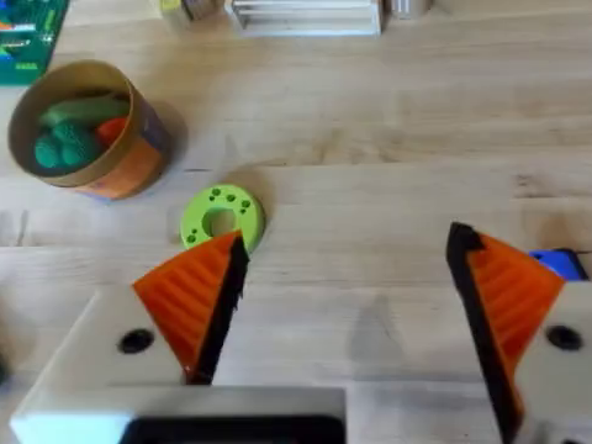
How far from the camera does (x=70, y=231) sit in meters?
0.56

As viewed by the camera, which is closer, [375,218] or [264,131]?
[375,218]

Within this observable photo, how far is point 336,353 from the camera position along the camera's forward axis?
443 millimetres

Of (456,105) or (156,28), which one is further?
(156,28)

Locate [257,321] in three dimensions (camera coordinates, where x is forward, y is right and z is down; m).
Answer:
(0.472, -0.039, 0.102)

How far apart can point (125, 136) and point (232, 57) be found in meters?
0.19

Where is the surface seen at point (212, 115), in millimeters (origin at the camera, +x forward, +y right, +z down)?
(563, -101, -131)

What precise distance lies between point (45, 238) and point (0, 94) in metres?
0.24

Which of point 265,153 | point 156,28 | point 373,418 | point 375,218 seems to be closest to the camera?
point 373,418

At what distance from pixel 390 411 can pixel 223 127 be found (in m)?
0.37

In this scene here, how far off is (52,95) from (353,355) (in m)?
0.43

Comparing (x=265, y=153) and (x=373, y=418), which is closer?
(x=373, y=418)

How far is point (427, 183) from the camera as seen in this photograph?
18.63 inches

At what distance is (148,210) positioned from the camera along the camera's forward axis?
542 millimetres

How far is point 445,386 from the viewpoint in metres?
0.41

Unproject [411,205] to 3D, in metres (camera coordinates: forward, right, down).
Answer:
(0.470, 0.123, -0.018)

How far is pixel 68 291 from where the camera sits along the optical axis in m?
0.53

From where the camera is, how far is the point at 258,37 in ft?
1.92

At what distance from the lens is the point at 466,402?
15.88 inches

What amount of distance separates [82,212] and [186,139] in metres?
0.15

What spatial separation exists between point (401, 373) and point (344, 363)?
0.06 m

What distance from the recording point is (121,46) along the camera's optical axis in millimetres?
631

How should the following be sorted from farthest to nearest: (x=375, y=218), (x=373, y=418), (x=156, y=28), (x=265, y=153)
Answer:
1. (x=156, y=28)
2. (x=265, y=153)
3. (x=375, y=218)
4. (x=373, y=418)
